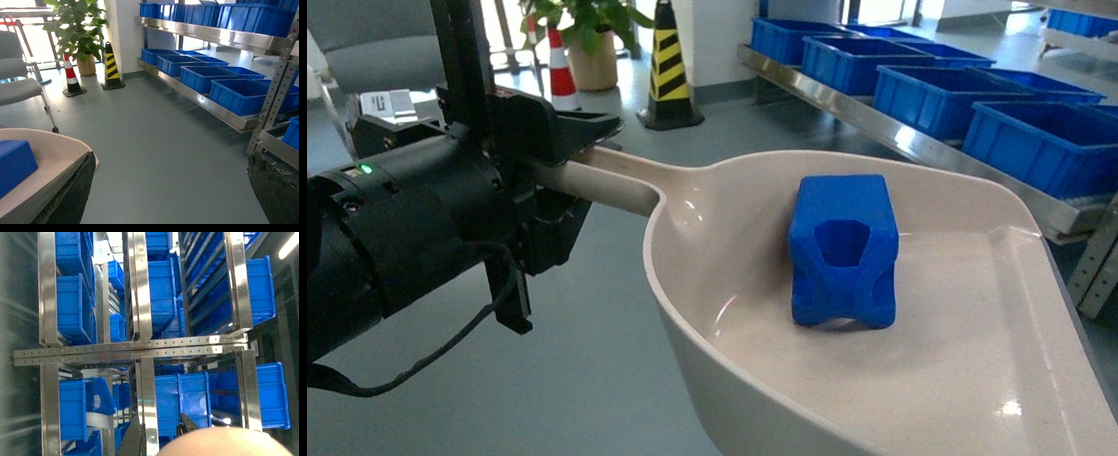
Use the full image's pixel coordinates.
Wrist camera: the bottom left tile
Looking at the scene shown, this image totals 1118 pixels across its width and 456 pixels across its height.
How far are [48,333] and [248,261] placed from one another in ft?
3.92

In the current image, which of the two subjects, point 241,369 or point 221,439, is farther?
point 241,369

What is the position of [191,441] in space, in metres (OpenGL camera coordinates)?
(0.013, -0.030, -0.076)

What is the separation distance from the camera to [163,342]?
4.967 feet

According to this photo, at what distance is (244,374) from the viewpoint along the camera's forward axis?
1.33m

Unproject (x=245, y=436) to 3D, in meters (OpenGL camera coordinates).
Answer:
(0.028, -0.028, -0.073)

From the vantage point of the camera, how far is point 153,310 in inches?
56.73

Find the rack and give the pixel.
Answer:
(136, 349)

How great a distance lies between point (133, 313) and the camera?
1.40m

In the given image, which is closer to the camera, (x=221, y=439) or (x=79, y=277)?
(x=221, y=439)

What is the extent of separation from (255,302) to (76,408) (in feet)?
3.84

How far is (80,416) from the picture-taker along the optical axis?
137.4 centimetres

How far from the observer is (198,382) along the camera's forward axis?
1.41 meters

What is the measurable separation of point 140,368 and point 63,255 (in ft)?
2.71

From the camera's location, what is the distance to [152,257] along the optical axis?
159.6 cm

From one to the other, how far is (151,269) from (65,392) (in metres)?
0.88

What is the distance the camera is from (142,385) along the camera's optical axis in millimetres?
1350
